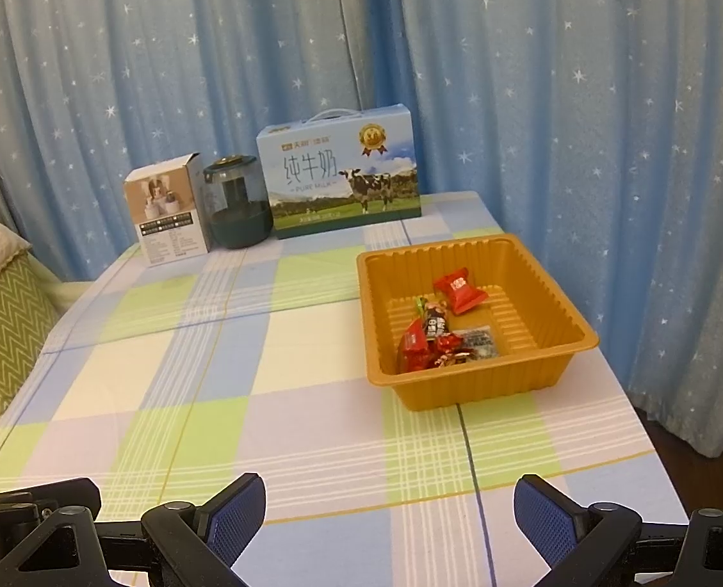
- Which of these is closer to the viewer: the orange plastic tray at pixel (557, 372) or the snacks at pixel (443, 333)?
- The orange plastic tray.
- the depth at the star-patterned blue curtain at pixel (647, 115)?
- 86.8 centimetres.
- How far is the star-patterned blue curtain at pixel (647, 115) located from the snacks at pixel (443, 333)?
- 76.3 centimetres.
